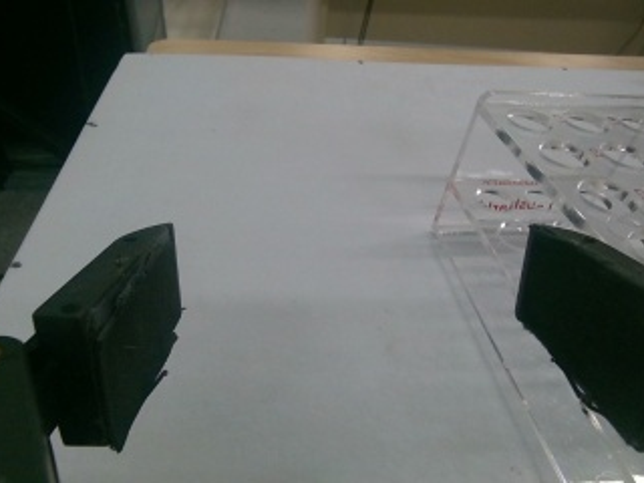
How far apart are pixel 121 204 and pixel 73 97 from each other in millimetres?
1206

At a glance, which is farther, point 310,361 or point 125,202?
point 125,202

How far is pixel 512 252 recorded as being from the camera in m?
0.217

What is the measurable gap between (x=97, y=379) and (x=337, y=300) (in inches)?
5.05

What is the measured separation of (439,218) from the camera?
0.230 meters

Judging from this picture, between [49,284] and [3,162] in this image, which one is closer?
[49,284]

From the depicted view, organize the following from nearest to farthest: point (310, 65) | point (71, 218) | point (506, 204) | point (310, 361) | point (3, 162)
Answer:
point (310, 361)
point (71, 218)
point (506, 204)
point (310, 65)
point (3, 162)

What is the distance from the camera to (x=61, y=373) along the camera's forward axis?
0.063 m

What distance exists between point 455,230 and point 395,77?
19.6 centimetres

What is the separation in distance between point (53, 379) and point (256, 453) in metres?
0.088

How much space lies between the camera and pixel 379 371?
0.163 meters

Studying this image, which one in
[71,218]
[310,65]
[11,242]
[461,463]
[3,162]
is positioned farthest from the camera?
[3,162]

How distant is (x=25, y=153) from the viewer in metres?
1.273

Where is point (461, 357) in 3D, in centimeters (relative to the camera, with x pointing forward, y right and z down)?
(17.1, 5.4, 4.5)

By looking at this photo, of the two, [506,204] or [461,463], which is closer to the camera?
[461,463]

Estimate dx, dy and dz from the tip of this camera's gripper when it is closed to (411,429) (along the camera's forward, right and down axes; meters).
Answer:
(0.035, 0.025, 0.061)

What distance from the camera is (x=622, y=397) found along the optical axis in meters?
0.076

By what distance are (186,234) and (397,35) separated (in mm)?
1512

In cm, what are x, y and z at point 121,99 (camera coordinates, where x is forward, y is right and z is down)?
(29.6, -13.9, -9.8)

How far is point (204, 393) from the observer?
5.83 inches

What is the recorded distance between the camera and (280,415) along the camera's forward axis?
0.146m

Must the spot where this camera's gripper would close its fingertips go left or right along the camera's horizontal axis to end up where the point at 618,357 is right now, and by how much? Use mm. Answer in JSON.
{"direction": "right", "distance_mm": 46}

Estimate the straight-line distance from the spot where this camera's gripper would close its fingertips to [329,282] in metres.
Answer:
0.082

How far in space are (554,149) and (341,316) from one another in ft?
0.327

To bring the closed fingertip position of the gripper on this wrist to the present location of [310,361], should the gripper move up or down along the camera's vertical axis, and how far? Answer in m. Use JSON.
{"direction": "down", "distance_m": 0.043}

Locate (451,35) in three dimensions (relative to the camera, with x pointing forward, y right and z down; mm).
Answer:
(1515, 445, -709)

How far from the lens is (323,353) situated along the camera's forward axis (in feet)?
0.544
